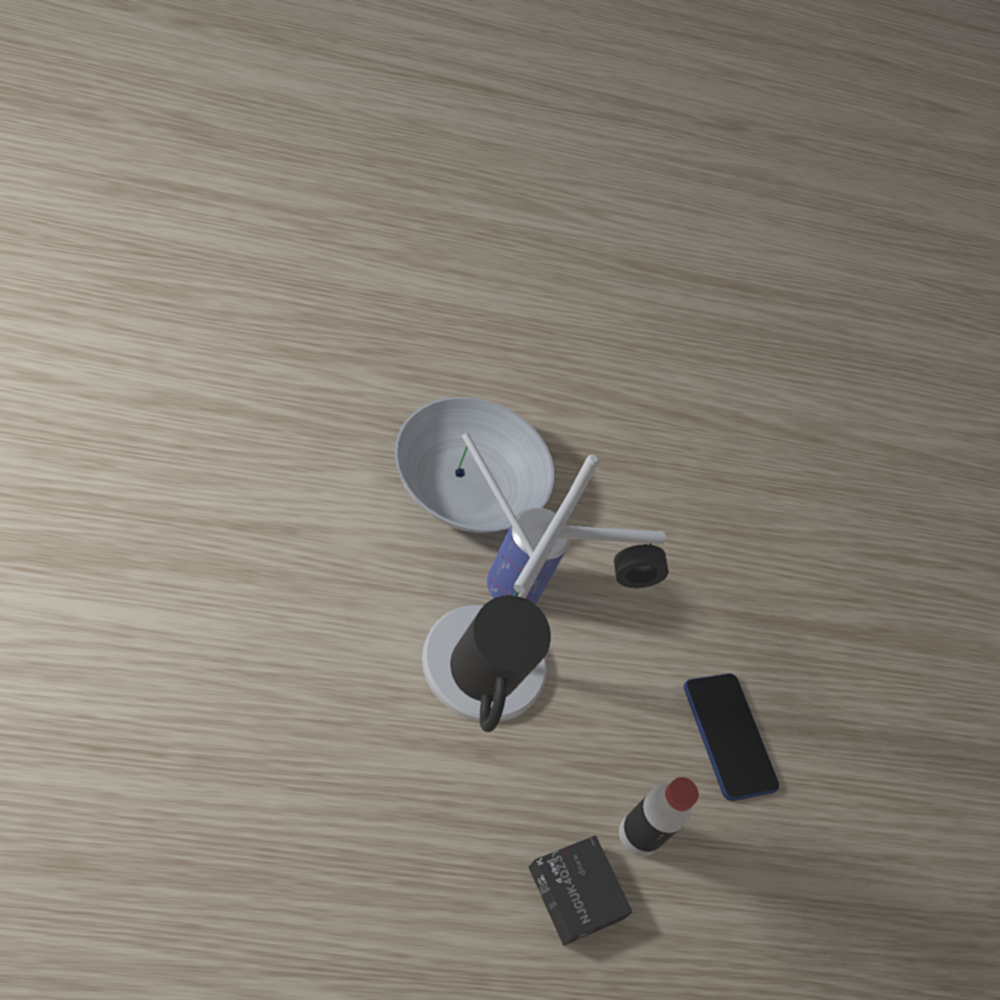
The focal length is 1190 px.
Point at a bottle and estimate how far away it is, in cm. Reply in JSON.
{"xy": [658, 816], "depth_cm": 116.2}
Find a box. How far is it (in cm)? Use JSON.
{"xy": [579, 890], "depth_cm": 116.8}
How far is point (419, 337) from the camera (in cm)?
156.2
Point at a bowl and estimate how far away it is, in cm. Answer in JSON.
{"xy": [500, 447], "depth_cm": 147.2}
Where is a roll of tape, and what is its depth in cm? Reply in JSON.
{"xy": [641, 566], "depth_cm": 111.8}
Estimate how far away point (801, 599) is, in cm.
147.8
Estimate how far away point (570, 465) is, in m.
1.505
